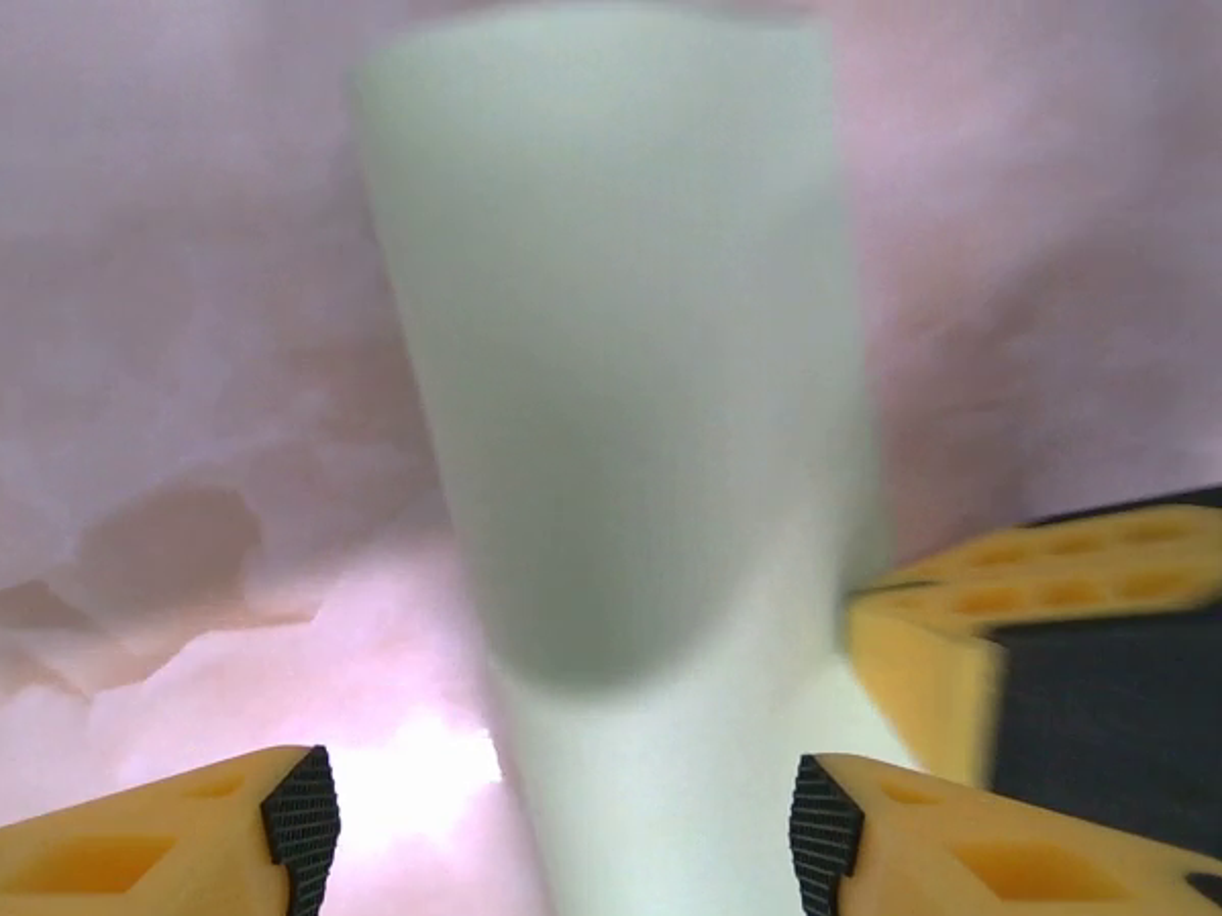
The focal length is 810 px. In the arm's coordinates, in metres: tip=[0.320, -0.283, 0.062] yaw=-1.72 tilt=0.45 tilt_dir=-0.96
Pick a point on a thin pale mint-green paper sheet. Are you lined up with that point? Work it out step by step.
Thin pale mint-green paper sheet: pixel (604, 182)
Spot straight below the gripper: (470, 654)
Error right in the image ~ 0.023 m
Error up in the image ~ 0.079 m
Image right, in the arm's axes = (cos(yaw), sin(yaw)) = (cos(-1.72), sin(-1.72)) = (-0.149, -0.989)
Image up, in the arm's axes = (-sin(yaw), cos(yaw)) = (0.989, -0.149)
Move = error right * image right + error up * image up = 0.023 * (-0.149, -0.989) + 0.079 * (0.989, -0.149) = (0.075, -0.035) m
New position = tip + move = (0.320, -0.283) + (0.075, -0.035) = (0.395, -0.318) m
Distance to move = sqrt(0.075**2 + (-0.035)**2) = 0.083 m
Lined up (within 0.02 m)? 0.083 >= 0.02, so no
